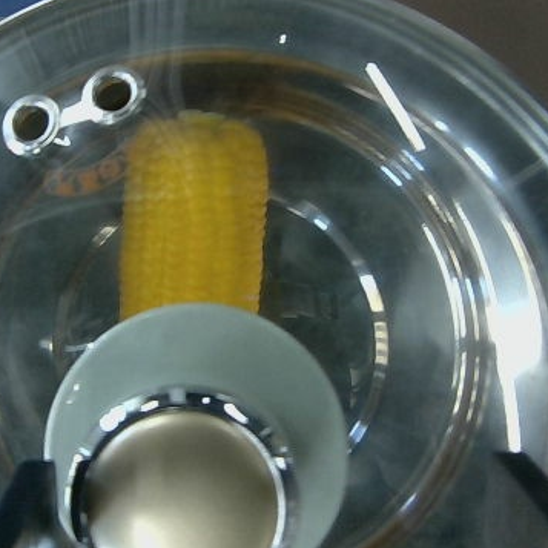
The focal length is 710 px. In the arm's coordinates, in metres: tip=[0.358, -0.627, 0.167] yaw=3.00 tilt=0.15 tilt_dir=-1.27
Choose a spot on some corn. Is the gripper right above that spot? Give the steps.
Corn: at (198, 166)
Going straight down, the gripper lands at: (267, 470)
Error right in the image ≈ -0.021 m
Error up in the image ≈ 0.075 m
Image right, in the arm's axes = (cos(yaw), sin(yaw)) = (cos(3.00), sin(3.00)) = (-0.990, 0.141)
Image up, in the arm's axes = (-sin(yaw), cos(yaw)) = (-0.141, -0.990)
Move = error right × image right + error up × image up = -0.021 × (-0.990, 0.141) + 0.075 × (-0.141, -0.990) = (0.010, -0.077) m
Target = tip + move = (0.358, -0.627) + (0.010, -0.077) = (0.368, -0.704) m
Distance to move = √(0.010² + (-0.077)²) = 0.078 m
Lined up (within 0.02 m)? 0.078 ≥ 0.02, so no
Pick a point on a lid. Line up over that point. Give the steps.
Lid: at (229, 146)
Going straight down, the gripper lands at: (267, 470)
Error right in the image ≈ -0.011 m
Error up in the image ≈ 0.081 m
Image right, in the arm's axes = (cos(yaw), sin(yaw)) = (cos(3.00), sin(3.00)) = (-0.990, 0.141)
Image up, in the arm's axes = (-sin(yaw), cos(yaw)) = (-0.141, -0.990)
Move = error right × image right + error up × image up = -0.011 × (-0.990, 0.141) + 0.081 × (-0.141, -0.990) = (-0.001, -0.082) m
Target = tip + move = (0.358, -0.627) + (-0.001, -0.082) = (0.357, -0.709) m
Distance to move = √((-0.001)² + (-0.082)²) = 0.082 m
Already lined up (within 0.02 m)? 0.082 ≥ 0.02, so no
